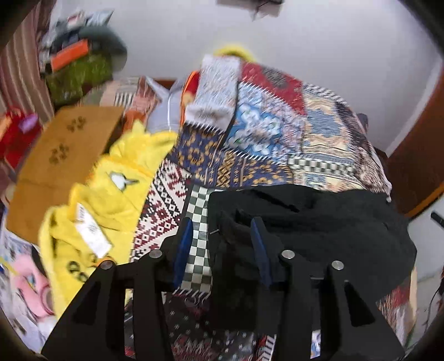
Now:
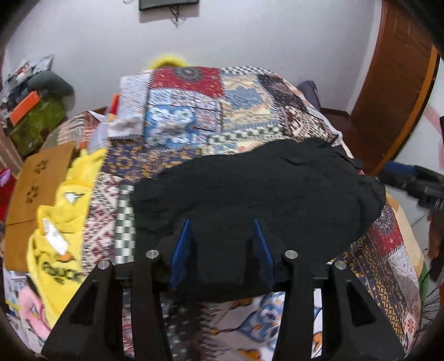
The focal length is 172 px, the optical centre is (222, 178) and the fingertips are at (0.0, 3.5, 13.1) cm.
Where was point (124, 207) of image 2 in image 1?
[191, 213]
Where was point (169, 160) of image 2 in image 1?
[254, 173]
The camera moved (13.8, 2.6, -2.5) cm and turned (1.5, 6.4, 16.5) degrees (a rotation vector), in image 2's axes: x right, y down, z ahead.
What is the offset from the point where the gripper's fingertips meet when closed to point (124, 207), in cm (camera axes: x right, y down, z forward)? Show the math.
Same point in image 1: (191, 213)
Lens distortion: too large to triangulate
Depth ≈ 30.7 cm
Right of the camera ≈ -20.2 cm
Down from the camera ≈ 6.0 cm
Offset = (right, down, depth) − fingertips = (-20.2, 6.0, 30.7) − (0.0, 3.5, 13.1) = (-20.2, 2.5, 17.6) cm
Is that point where the fingertips would close? no
